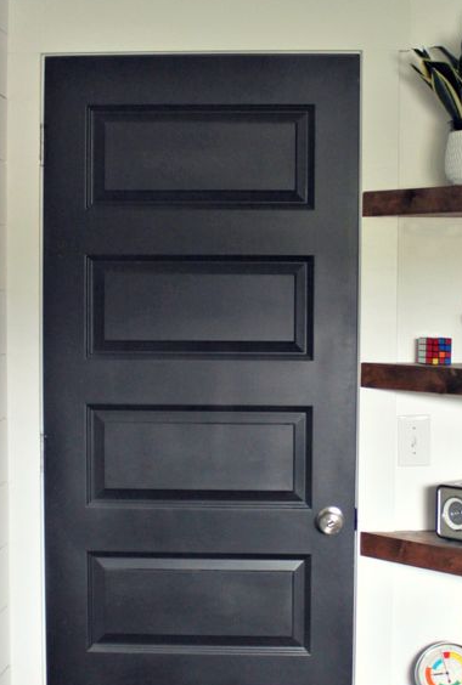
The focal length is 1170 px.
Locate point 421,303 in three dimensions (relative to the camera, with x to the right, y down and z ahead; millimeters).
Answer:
(476, -98, 2925)

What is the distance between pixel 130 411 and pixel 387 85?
40.5 inches

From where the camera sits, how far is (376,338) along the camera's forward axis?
115 inches

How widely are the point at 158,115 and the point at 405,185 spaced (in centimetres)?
64

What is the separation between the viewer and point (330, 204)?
2.93 m

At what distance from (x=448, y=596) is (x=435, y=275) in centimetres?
82

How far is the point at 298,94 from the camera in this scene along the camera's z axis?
294 cm

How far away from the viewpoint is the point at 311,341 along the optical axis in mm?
2931

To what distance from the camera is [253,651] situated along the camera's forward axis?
2.95m

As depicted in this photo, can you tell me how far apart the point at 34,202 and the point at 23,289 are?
0.22m

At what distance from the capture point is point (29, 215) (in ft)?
9.77

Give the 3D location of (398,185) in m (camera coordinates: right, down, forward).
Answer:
(0.41, -0.39, 2.92)

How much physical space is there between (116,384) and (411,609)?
0.95 m

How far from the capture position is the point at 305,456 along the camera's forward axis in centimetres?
295

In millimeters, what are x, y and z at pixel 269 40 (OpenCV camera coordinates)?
(95, -737, 2935)

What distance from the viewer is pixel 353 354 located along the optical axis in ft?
9.59

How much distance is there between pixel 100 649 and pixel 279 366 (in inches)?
34.0

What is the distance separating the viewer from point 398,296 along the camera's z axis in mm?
2927
